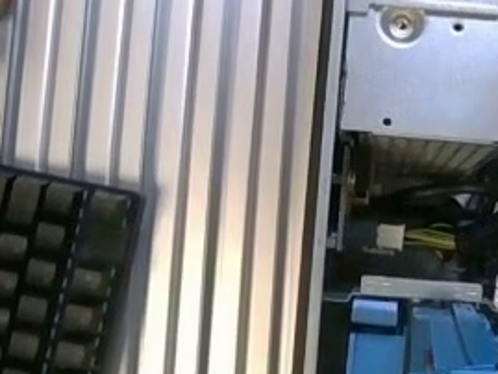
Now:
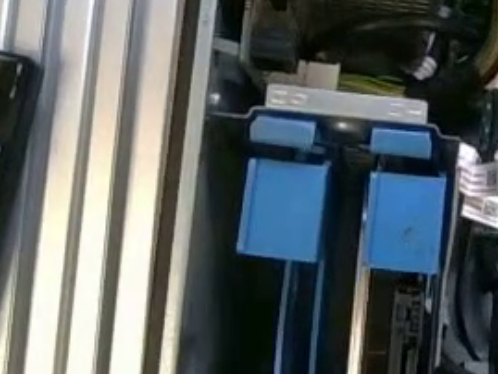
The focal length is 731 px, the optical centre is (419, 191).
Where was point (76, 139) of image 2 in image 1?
[172, 255]
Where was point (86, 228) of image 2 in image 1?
[182, 329]
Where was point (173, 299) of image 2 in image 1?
out of view
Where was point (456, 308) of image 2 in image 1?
out of view
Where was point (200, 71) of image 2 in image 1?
[317, 278]
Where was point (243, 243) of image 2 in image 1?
out of view
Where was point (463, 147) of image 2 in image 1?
out of view
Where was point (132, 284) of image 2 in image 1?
out of view
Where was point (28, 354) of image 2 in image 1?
out of view
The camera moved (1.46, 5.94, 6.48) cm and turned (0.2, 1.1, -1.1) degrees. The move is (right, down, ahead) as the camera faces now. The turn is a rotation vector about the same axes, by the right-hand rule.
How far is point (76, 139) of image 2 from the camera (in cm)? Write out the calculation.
In image 1: (172, 255)
Lens distortion: small
With the camera's turn undone = (172, 255) rotated by (-0.2, -1.1, 1.1) degrees = (155, 253)
Parallax in y = 253 - 139 = 114 px
Pixels from centre = 253 - 191 = 62 px
Depth = (focal length * move down - pixels from centre * move ahead) / parallax = (731 * 5.94 - 62 * 6.48) / 114 = (4342.14 - 401.76) / 114 = 3940.38 / 114 = 34.6 cm
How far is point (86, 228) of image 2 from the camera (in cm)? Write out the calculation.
In image 1: (182, 329)
Lens distortion: small
With the camera's turn undone = (182, 329) rotated by (-0.2, -1.1, 1.1) degrees = (164, 328)
Parallax in y = 328 - 228 = 100 px
Pixels from centre = 328 - 191 = 137 px
Depth = (focal length * move down - pixels from centre * move ahead) / parallax = (731 * 5.94 - 137 * 6.48) / 100 = (4342.14 - 887.76) / 100 = 3454.38 / 100 = 34.5 cm
